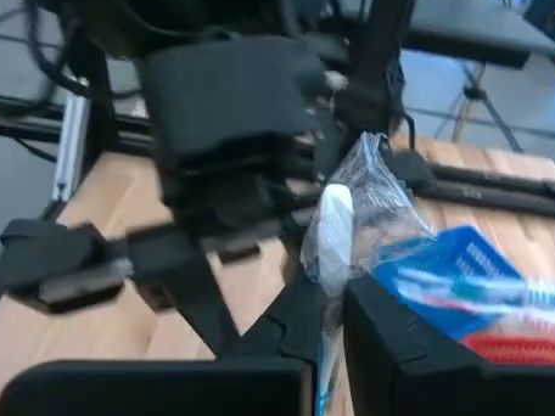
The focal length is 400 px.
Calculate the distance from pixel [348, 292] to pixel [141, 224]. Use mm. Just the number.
426
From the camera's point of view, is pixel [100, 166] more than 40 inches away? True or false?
false
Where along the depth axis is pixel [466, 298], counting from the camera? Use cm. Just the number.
38.3
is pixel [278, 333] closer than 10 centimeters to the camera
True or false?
true
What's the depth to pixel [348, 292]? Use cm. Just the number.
8.8
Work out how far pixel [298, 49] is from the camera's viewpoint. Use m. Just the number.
0.135
